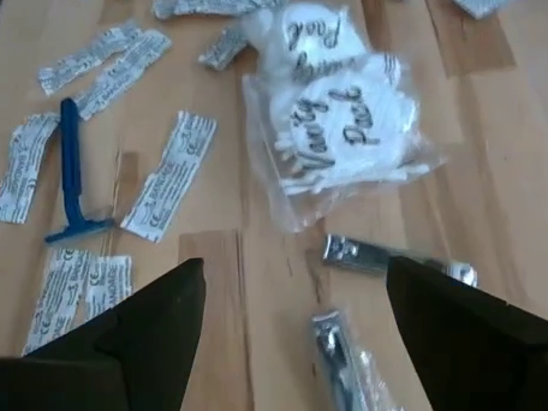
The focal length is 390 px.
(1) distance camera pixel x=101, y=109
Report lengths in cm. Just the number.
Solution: 28.2
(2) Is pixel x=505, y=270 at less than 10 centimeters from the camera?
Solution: No
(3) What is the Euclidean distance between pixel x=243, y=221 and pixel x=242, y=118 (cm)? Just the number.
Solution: 7.5
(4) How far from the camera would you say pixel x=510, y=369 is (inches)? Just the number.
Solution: 2.4
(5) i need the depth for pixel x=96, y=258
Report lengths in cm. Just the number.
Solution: 23.2
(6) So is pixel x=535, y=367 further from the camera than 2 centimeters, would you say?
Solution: Yes
